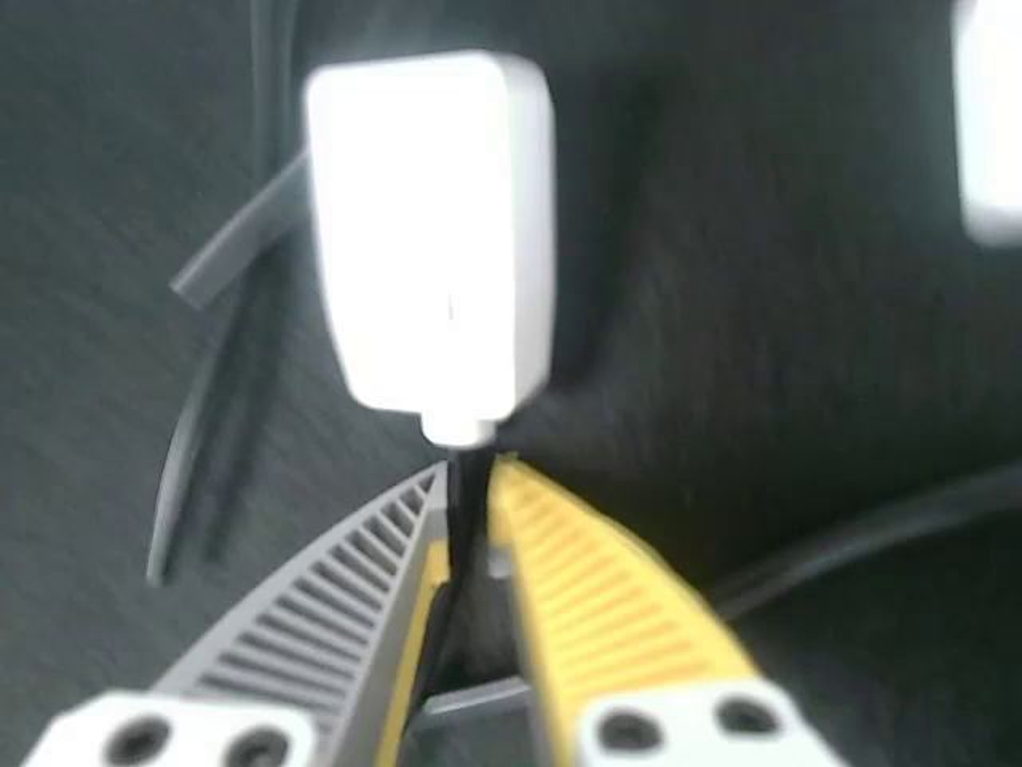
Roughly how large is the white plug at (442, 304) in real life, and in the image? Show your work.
Real size ≈ 5.0 cm
Endpoints: (425, 56), (453, 447)
Size in the image = √((453 − 425)² + (447 − 56)²) = 392 px
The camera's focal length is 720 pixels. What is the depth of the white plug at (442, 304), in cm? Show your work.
Distance = focal length × real size ÷ size in the image = 720 × 5.0 ÷ 392 = 9.2 cm
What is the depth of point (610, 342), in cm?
10.4
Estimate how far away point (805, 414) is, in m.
0.095
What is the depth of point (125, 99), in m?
0.134
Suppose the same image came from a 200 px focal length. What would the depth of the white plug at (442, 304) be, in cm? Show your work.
Distance = focal length × real size ÷ size in the image = 200 × 5.0 ÷ 392 = 2.6 cm
